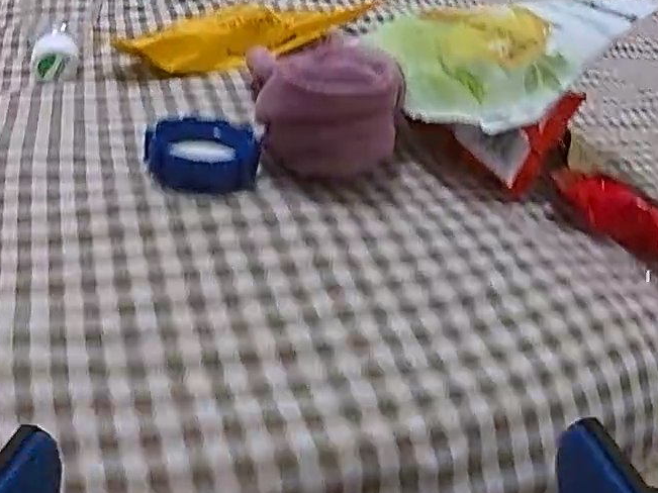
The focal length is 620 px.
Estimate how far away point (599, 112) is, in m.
0.454
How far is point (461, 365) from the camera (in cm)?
21.9
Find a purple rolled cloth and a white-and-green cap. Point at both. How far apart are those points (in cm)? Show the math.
Purple rolled cloth: pixel (334, 106), depth ≈ 26.1 cm
White-and-green cap: pixel (55, 48), depth ≈ 36.1 cm
Gap across the image ≈ 18.6 cm
Depth gap = 36.1 - 26.1 = 10.0 cm
Straight-line distance = sqrt(gap across the image^2 + depth gap^2) = sqrt(18.6^2 + 10.0^2) = 21.1 cm
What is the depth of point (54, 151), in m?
0.286
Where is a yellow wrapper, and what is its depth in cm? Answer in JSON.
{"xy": [232, 40], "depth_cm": 39.0}
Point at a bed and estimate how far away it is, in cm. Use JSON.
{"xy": [210, 303], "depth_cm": 22.6}
